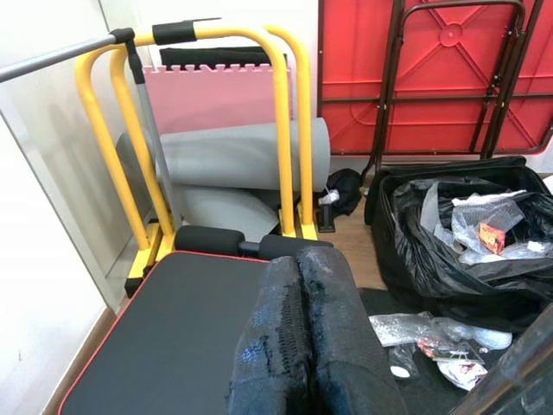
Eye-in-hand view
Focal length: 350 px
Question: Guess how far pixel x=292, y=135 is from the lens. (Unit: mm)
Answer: 1141 millimetres

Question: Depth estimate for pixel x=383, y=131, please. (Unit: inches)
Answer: 50.1 inches

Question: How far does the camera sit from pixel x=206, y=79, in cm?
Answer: 125.8 centimetres

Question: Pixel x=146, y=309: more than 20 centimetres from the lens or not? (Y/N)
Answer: Y

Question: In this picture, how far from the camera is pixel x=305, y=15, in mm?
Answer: 1157 millimetres

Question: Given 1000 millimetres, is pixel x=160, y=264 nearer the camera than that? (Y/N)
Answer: Y

